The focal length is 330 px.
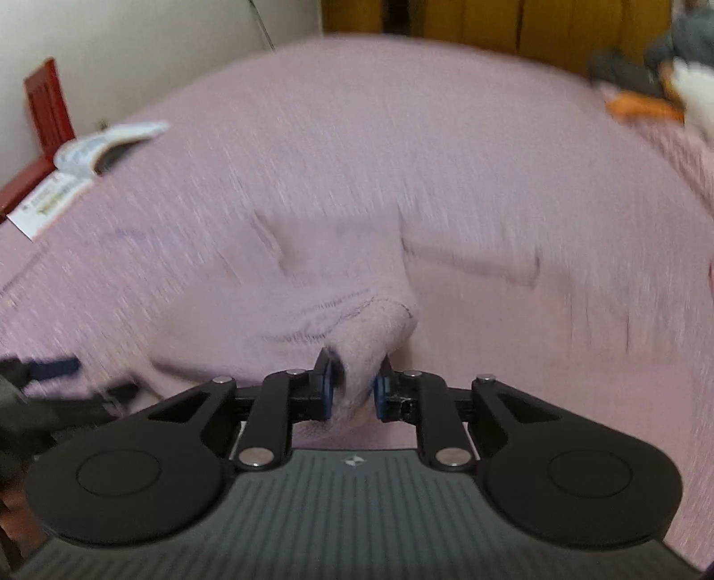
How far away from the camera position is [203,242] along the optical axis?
0.315 meters

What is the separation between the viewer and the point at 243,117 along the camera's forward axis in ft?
1.754

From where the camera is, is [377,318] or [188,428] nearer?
[188,428]

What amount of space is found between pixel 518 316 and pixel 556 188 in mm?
242

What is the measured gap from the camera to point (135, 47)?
3.947 feet

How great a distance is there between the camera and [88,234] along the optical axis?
339 mm

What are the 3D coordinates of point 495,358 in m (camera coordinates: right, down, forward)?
(0.106, 0.060, 0.230)

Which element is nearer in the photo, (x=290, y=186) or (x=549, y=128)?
(x=290, y=186)

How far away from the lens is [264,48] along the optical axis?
212.0 cm

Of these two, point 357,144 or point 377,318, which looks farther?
point 357,144

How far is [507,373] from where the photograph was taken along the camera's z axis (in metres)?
0.221

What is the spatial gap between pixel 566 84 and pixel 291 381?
1.344 meters

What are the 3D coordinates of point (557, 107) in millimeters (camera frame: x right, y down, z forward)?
(510, -435, 641)

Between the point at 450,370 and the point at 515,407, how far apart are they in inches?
6.09

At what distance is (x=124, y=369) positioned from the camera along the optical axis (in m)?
0.221

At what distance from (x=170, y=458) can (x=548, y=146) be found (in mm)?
620

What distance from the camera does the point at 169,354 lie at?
0.224 m

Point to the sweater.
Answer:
(371, 326)
